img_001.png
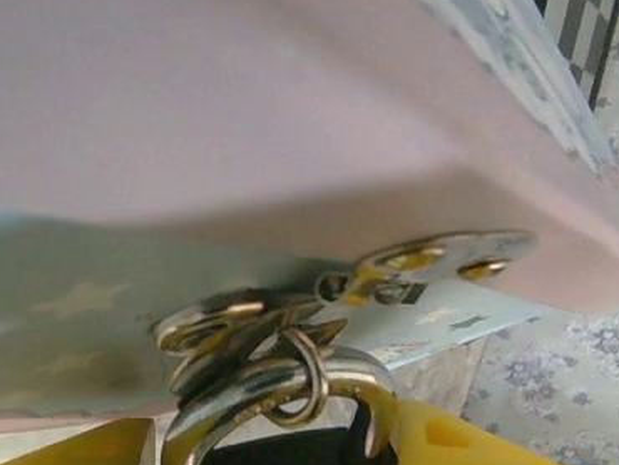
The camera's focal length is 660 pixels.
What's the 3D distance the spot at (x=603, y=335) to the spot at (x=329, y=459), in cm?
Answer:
Measured in 3D, the distance from the spot at (x=603, y=335) to the spot at (x=329, y=459) is 58.4 centimeters.
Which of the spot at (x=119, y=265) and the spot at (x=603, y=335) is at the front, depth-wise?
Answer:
Comparing the spot at (x=119, y=265) and the spot at (x=603, y=335), the smaller distance from the camera belongs to the spot at (x=119, y=265).
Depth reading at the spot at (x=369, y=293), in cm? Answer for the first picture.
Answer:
The spot at (x=369, y=293) has a depth from the camera of 7.9 centimeters.
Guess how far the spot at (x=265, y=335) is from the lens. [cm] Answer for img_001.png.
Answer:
The camera is separated from the spot at (x=265, y=335) by 7.3 centimeters.
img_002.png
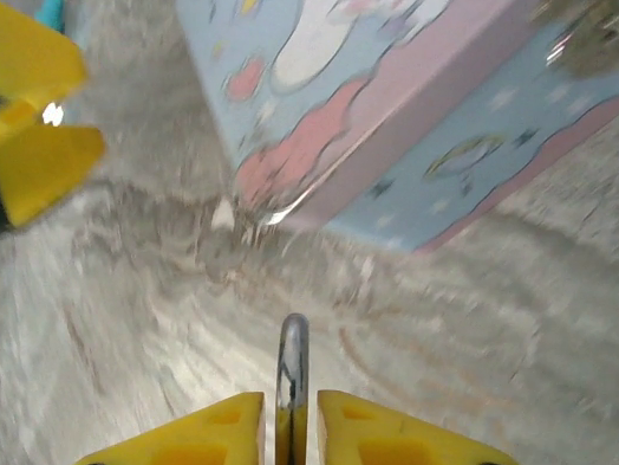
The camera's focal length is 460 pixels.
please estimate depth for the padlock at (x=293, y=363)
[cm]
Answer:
Measured from the camera, the padlock at (x=293, y=363) is 8.3 centimeters away.
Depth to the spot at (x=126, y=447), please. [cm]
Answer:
The distance from the camera to the spot at (x=126, y=447) is 6.8 centimeters.
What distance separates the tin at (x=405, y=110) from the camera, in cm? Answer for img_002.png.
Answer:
The distance from the camera to the tin at (x=405, y=110) is 10.0 centimeters.
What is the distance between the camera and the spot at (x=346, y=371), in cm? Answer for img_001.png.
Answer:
In camera coordinates, the spot at (x=346, y=371) has a depth of 7.4 centimeters.
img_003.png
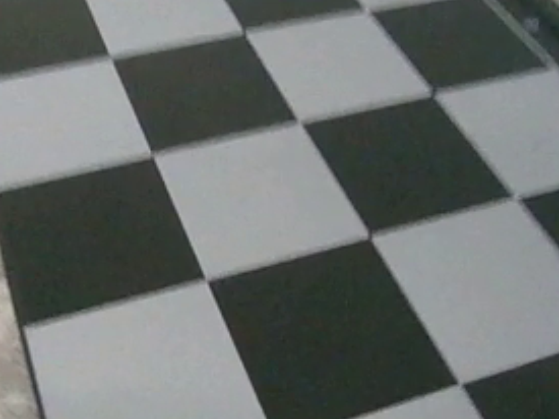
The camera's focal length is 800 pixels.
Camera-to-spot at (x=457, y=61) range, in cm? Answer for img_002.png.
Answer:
The image puts the spot at (x=457, y=61) at a depth of 9.4 centimeters.
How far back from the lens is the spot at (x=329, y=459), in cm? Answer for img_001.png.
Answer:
The spot at (x=329, y=459) is at a depth of 7.9 centimeters.
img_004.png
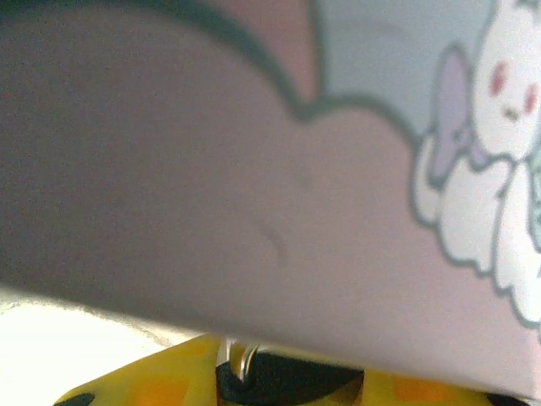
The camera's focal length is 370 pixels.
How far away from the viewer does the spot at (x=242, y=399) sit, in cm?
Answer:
The distance from the camera to the spot at (x=242, y=399) is 6.5 centimeters.
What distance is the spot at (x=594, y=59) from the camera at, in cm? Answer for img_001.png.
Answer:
Seen from the camera, the spot at (x=594, y=59) lies at a depth of 44.8 centimeters.
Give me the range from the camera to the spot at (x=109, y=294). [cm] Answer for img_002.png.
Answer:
The camera sees the spot at (x=109, y=294) at a depth of 33.2 centimeters.
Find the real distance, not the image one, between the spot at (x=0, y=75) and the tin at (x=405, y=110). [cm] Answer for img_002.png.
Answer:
The tin at (x=405, y=110) lies at a distance from the spot at (x=0, y=75) of about 10.0 centimeters.
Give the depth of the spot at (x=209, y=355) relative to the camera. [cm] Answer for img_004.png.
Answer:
The camera depth at the spot at (x=209, y=355) is 7.6 centimeters.
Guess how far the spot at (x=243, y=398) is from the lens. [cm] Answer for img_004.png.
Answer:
The range from the camera to the spot at (x=243, y=398) is 6.5 centimeters.
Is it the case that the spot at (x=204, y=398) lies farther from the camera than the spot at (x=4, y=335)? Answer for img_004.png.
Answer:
No.
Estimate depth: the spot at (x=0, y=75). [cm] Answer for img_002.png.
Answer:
In camera coordinates, the spot at (x=0, y=75) has a depth of 11.2 centimeters.
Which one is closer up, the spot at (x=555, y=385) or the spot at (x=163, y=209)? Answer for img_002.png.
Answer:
In the comparison between the spot at (x=555, y=385) and the spot at (x=163, y=209), the closer to the camera is the spot at (x=555, y=385).
